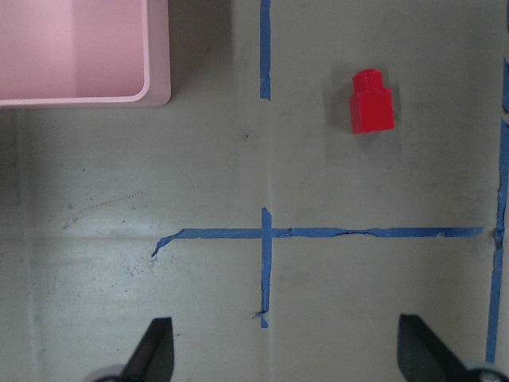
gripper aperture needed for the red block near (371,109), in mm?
37 mm.
